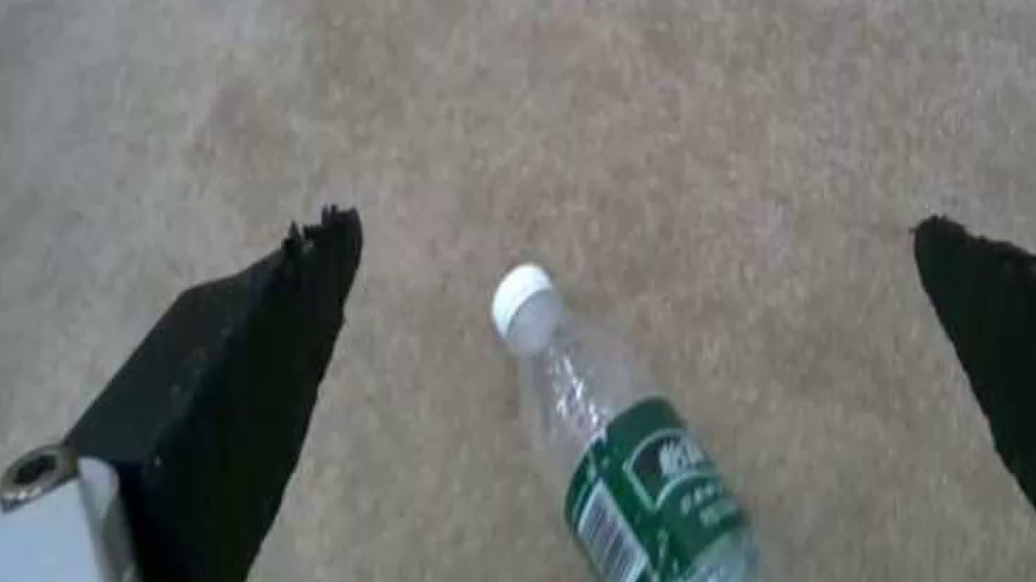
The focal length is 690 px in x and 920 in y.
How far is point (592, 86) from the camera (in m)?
0.43
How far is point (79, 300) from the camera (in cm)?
40.4
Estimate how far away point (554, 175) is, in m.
0.40
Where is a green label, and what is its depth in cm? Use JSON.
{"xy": [650, 502], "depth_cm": 24.6}
